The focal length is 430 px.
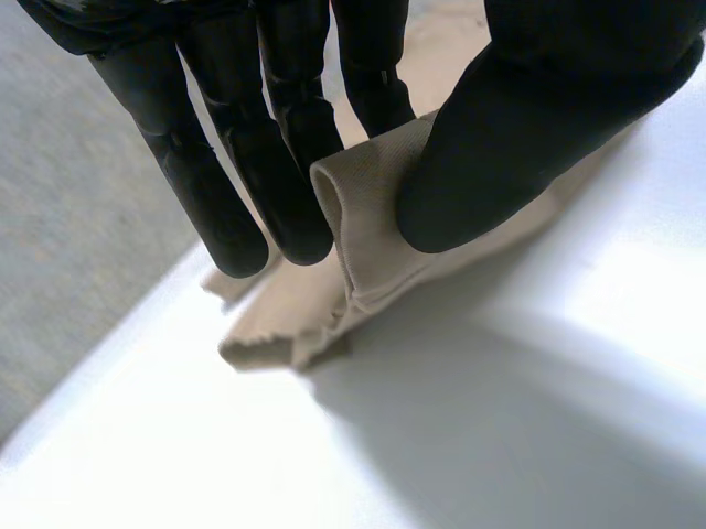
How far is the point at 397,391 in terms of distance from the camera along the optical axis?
0.293 meters

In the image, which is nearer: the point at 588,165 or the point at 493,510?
the point at 493,510

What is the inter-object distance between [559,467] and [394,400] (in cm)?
10.5

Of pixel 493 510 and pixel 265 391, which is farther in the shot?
pixel 265 391

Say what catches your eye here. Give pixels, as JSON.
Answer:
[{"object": "shorts", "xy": [364, 211]}]

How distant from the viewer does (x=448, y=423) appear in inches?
10.34

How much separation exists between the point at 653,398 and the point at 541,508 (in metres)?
0.082

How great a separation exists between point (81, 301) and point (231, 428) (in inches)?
16.52

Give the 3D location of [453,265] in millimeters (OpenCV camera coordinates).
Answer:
(80, -2, 347)

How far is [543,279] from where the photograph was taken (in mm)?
304

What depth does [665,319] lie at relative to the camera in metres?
0.248

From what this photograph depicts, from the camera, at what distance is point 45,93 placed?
1.832ft

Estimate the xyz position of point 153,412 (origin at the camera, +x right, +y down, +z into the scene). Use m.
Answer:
(-0.186, 0.135, 0.400)

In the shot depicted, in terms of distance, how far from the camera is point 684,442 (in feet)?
0.672

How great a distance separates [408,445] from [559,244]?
0.181m

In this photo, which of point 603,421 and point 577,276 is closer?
point 603,421

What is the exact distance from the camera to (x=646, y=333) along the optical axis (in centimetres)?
24.8

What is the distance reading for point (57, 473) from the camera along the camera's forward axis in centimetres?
42.5
